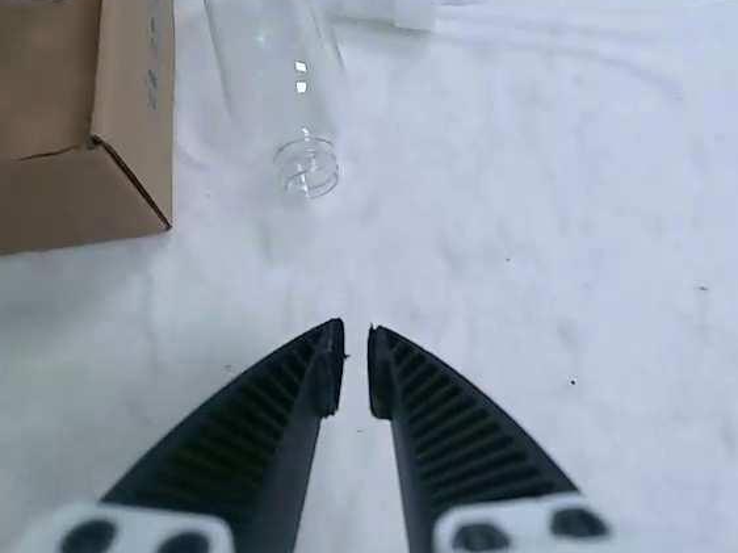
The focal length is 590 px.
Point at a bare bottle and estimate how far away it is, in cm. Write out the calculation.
Position in the image: (269, 68)
Edge pixels: (220, 78), (337, 52)
Size in pixels = √((337 - 220)² + (78 - 52)²) = 120 px
Real size ≈ 5.4 cm
Distance = focal length · real size / size in pixels = 590 · 5.4 / 120 = 26.6 cm
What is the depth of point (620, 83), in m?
0.277
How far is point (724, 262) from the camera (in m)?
0.238
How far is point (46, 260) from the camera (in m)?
0.227
